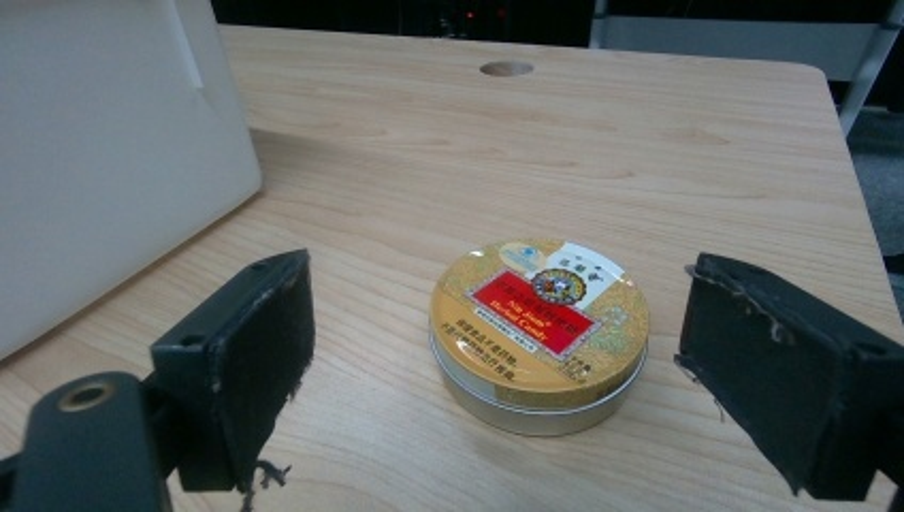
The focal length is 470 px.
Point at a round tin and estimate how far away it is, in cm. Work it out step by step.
Pixel: (538, 306)
Edges: (431, 337), (647, 337)
Apparent span = 647 - 431 = 216 px
Physical span ~ 6.5 cm
Distance = focal length * physical span / apparent span = 470 * 6.5 / 216 = 14.1 cm
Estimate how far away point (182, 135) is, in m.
0.211
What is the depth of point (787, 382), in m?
0.070
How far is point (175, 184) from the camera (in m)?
0.214
